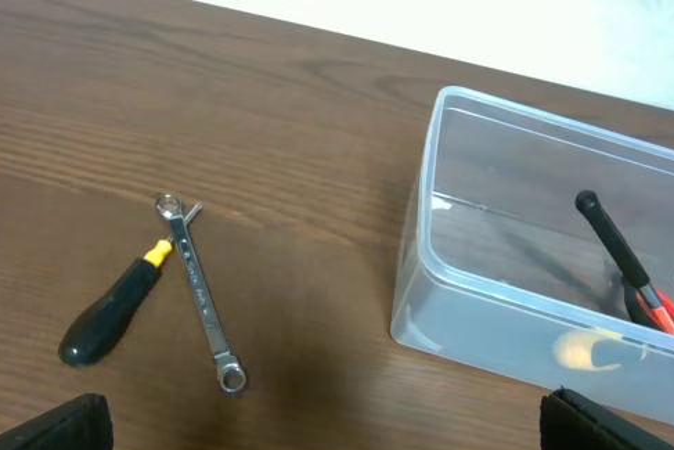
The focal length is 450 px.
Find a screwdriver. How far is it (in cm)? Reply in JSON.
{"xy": [96, 331], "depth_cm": 26.0}
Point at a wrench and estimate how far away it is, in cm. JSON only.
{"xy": [231, 373], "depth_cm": 27.4}
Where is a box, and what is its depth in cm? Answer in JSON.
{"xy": [508, 302], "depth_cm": 22.9}
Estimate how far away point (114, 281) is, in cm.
29.9
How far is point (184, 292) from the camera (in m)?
0.30
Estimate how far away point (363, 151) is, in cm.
43.5
